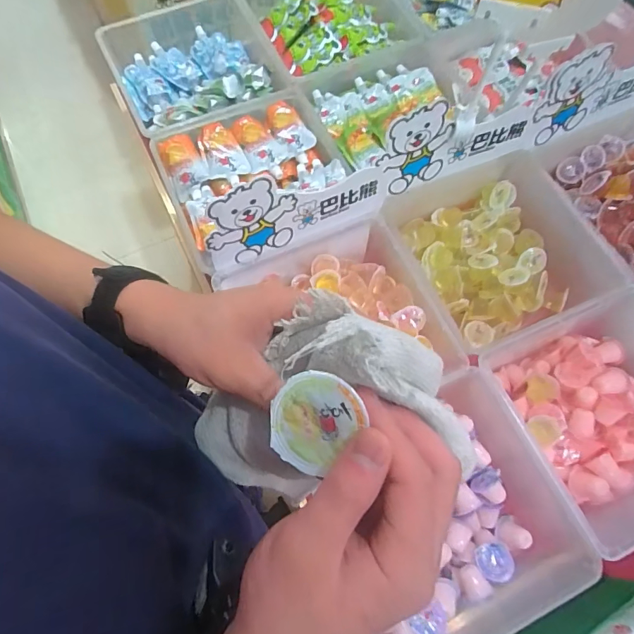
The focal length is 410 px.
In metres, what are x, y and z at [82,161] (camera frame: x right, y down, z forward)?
(-1.020, -0.673, 1.771)

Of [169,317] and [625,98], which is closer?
[169,317]

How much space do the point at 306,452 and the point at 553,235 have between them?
0.744 m

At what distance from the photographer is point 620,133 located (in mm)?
833

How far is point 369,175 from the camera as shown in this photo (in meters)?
0.625

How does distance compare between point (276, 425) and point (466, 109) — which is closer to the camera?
point (276, 425)

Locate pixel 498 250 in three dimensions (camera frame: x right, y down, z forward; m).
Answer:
(0.328, -0.121, 0.771)

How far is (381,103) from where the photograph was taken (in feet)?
2.709

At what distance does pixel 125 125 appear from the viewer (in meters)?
1.793

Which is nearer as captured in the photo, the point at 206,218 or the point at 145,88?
the point at 206,218

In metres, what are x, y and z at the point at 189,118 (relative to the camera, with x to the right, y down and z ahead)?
(-0.235, -0.363, 0.757)

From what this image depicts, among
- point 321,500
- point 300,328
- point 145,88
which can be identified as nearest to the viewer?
point 321,500

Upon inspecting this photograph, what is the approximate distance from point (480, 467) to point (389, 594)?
54.4cm

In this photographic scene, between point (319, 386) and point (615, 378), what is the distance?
0.683 meters

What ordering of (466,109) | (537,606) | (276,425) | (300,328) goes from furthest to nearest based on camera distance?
1. (466,109)
2. (537,606)
3. (300,328)
4. (276,425)

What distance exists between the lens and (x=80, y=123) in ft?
5.879

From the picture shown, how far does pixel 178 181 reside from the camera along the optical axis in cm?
72.2

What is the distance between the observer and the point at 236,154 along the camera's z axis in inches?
29.18

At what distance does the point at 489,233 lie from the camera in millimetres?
774

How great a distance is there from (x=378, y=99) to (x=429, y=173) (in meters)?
0.235

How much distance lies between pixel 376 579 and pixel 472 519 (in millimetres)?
527

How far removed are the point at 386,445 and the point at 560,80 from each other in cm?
72.6

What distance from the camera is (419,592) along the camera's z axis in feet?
0.532
